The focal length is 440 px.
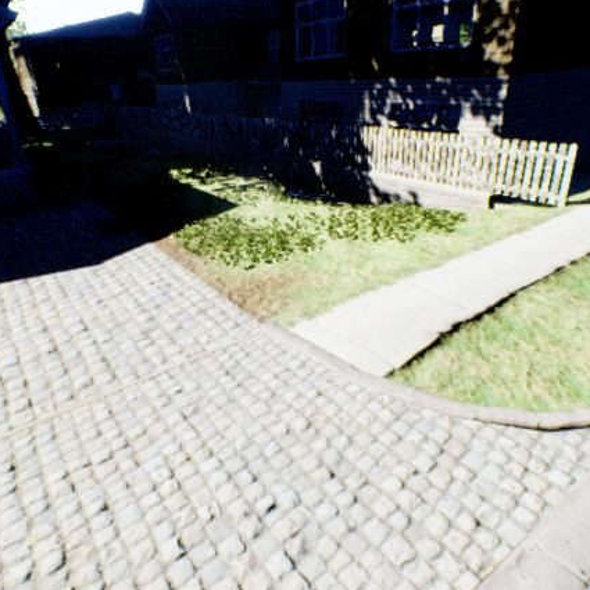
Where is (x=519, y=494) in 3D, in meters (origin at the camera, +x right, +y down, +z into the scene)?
(1.64, 1.46, 3.56)

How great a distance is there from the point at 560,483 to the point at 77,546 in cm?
357

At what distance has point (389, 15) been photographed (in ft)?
45.7

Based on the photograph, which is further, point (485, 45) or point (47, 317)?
point (485, 45)

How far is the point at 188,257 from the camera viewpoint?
25.9 feet

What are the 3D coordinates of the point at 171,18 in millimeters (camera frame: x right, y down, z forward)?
(-7129, -15883, 23862)

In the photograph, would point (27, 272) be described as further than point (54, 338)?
Yes

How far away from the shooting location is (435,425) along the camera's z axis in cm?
415

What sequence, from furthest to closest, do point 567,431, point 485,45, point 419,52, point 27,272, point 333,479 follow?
1. point 419,52
2. point 485,45
3. point 27,272
4. point 567,431
5. point 333,479

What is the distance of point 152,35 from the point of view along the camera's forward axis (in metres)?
27.7

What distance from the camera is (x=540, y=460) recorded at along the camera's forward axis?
12.6ft

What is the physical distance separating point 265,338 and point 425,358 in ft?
6.04

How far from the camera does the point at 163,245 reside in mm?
8494

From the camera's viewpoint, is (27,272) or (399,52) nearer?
(27,272)

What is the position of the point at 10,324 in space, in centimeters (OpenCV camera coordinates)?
(-395, 39, 588)

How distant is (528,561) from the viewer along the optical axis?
313 centimetres

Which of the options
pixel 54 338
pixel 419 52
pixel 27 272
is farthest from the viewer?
pixel 419 52

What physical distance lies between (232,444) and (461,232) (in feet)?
21.2

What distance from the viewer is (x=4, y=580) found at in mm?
2896

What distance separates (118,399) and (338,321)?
2.71m

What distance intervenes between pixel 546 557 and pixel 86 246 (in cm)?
830

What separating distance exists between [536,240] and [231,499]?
6841 mm

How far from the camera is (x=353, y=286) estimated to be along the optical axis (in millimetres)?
6481
